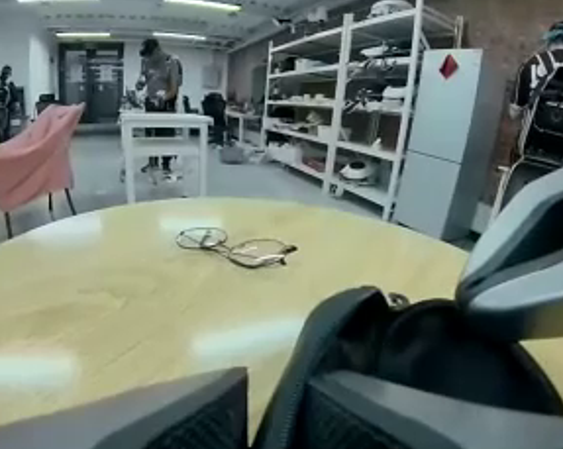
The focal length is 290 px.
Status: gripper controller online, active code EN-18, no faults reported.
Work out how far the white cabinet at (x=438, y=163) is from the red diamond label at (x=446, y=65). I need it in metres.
0.77 m
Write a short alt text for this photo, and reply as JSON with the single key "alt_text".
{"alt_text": "View from a gripper over a round wooden table in a workshop, with shelving and people in the background"}
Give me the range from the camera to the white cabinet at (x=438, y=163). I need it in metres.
2.18 m
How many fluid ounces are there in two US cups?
There are 16 US fluid ounces in two US cups.
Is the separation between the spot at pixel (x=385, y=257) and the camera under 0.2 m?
no
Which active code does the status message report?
The active code reported is EN-18.
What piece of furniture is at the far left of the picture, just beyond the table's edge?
It is a pink chair.
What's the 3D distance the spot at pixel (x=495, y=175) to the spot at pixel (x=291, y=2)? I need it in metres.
4.55 m
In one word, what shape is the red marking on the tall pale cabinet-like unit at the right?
Diamond
